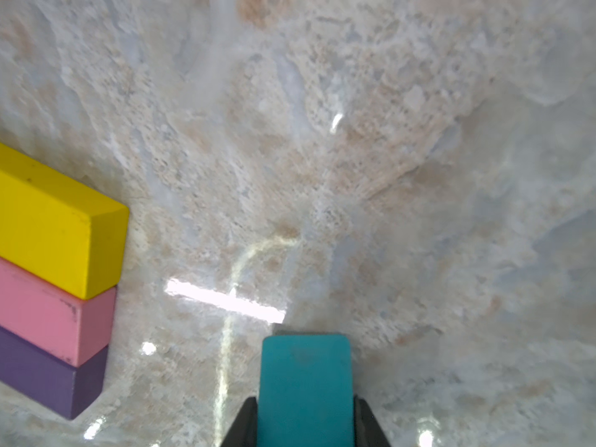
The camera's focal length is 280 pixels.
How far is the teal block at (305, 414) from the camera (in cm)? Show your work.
Real span ≈ 2.8 cm
Edges: (258, 413), (353, 415)
Span in the image = √((353 − 258)² + (415 − 413)²) = 95 px
Distance = focal length × real span / span in the image = 280 × 2.8 / 95 = 8.3 cm
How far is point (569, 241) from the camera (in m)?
0.07
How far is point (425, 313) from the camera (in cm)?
8.8
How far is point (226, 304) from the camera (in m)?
0.10
